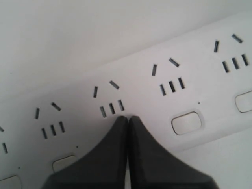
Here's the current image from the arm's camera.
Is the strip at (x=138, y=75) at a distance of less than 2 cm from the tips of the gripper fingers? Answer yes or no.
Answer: no
